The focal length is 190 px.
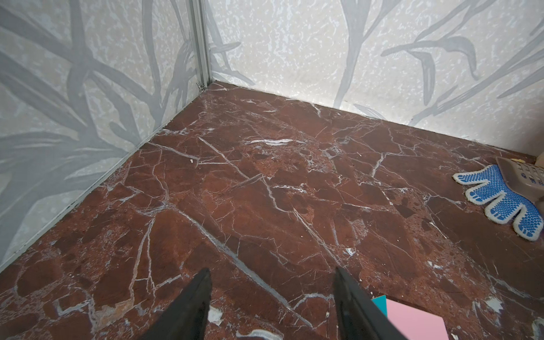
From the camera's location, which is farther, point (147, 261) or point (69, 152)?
point (69, 152)

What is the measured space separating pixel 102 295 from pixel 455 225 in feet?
1.569

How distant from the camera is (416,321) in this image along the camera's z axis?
20.0 centimetres

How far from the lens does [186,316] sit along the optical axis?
0.068m

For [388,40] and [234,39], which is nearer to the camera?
[388,40]

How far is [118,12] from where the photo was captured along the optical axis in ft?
1.040

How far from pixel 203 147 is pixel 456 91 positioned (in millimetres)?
587

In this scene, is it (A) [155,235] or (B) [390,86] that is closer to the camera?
(A) [155,235]

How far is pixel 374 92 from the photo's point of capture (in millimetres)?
496

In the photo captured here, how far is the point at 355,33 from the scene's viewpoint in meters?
0.432

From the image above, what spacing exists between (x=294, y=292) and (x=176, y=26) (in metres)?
0.548

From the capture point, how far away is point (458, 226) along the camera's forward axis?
0.299m

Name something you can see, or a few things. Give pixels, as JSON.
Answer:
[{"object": "teal block", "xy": [380, 302]}]

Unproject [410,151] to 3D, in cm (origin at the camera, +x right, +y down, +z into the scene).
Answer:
(30.3, -3.5, 41.4)

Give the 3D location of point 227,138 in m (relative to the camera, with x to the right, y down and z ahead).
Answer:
(-0.087, -0.056, 0.383)

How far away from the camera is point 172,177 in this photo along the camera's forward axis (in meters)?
0.307

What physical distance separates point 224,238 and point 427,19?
54.7 cm

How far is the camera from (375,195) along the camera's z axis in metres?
0.323
